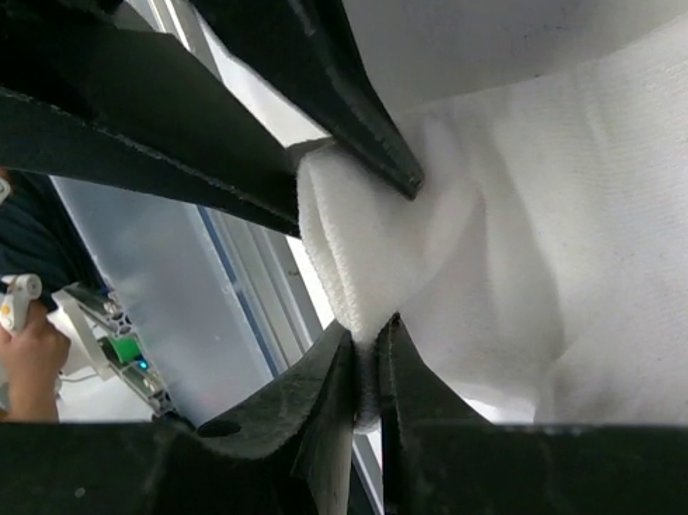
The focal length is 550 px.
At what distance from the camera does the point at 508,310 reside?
0.15 metres

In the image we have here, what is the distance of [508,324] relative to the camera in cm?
15.0

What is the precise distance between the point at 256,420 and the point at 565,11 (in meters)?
0.10

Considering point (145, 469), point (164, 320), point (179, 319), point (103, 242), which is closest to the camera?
point (145, 469)

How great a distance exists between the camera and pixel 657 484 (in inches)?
1.21

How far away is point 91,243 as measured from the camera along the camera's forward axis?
0.68 m

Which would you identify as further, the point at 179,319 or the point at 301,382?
the point at 179,319

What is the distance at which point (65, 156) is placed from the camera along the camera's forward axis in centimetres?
9.6

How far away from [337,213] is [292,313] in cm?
17.1

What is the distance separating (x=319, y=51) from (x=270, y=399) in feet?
0.19

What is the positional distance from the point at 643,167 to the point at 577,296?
39mm

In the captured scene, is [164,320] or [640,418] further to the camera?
[164,320]

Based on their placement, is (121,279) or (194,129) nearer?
(194,129)

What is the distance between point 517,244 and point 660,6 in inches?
2.54

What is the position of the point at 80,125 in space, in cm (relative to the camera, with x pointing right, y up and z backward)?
(-4.2, 2.1, -9.2)

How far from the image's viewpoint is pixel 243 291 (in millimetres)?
332

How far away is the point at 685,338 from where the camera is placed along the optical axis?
115mm

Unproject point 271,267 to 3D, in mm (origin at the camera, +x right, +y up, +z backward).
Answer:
(-37, -5, -288)

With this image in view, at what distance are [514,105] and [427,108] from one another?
2.8cm

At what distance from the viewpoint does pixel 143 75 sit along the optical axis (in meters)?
0.11

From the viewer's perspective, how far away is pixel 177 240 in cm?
39.3

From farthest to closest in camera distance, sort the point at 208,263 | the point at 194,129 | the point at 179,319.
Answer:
the point at 179,319 > the point at 208,263 > the point at 194,129

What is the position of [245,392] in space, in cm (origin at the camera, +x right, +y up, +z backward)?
(-7.6, -10.4, -43.3)
